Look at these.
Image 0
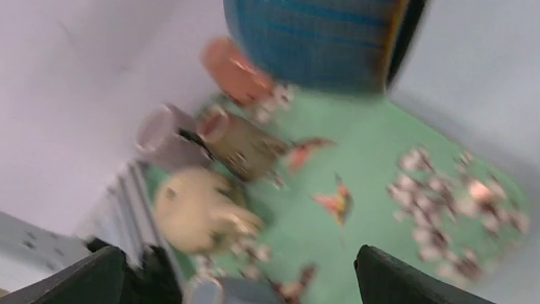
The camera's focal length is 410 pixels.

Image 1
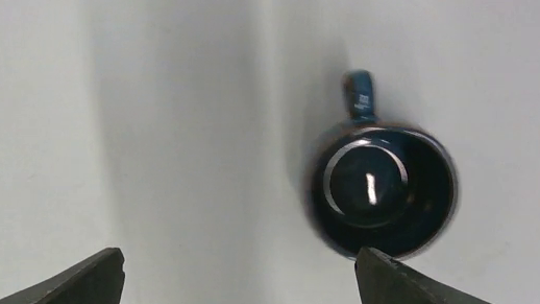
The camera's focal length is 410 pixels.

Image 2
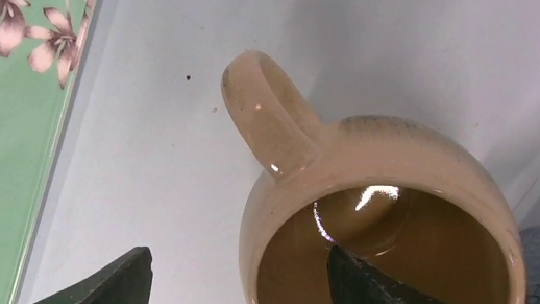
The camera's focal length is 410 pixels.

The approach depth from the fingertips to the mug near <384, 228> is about 4.0 centimetres.
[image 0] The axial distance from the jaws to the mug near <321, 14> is 4.9 centimetres.
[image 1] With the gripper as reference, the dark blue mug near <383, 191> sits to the right.
